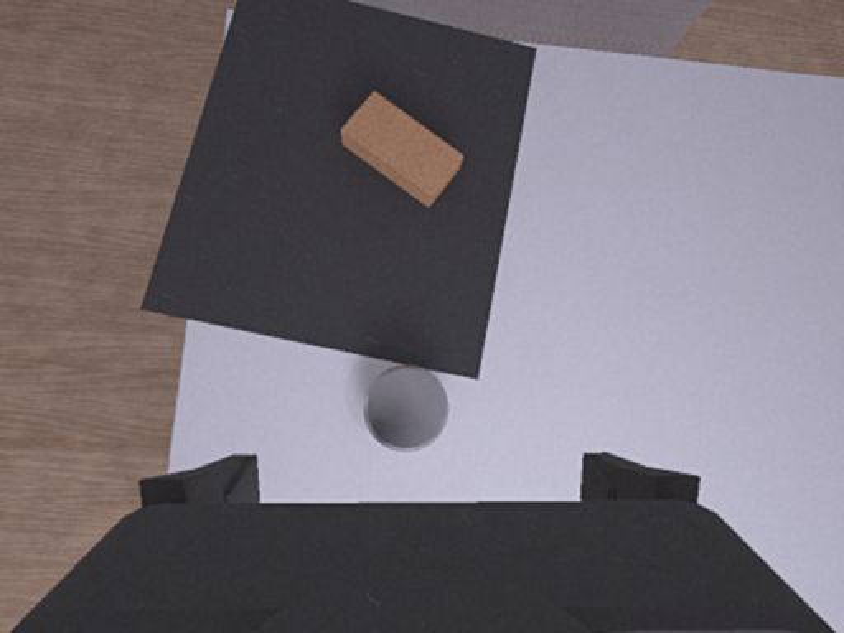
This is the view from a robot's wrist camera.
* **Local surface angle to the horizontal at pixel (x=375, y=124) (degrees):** 0
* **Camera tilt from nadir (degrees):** 11
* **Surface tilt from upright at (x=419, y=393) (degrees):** 90
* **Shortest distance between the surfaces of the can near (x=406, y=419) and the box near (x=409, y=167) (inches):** 7
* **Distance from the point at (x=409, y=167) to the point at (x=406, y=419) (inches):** 10
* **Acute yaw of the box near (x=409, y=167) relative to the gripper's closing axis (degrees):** 37
